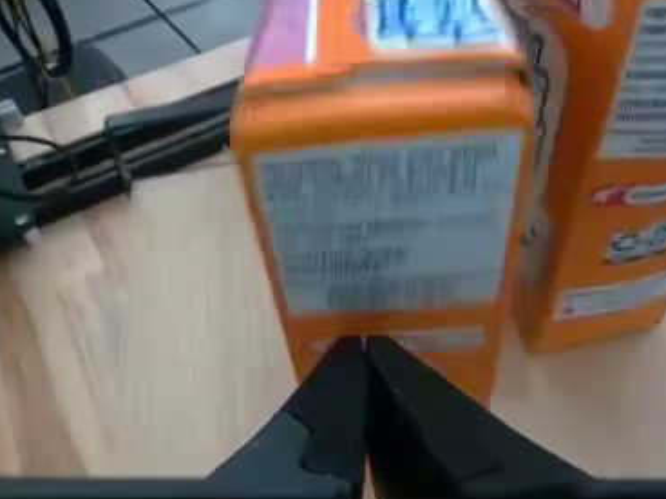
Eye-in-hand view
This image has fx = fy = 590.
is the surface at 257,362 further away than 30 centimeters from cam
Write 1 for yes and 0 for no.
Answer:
0
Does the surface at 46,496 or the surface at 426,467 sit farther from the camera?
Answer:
surface at 426,467
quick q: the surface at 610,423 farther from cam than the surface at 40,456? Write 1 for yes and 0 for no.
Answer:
0
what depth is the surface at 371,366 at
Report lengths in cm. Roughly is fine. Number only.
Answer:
9
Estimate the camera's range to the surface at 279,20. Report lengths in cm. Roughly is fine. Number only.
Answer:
9
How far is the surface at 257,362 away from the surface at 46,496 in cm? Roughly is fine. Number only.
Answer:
16
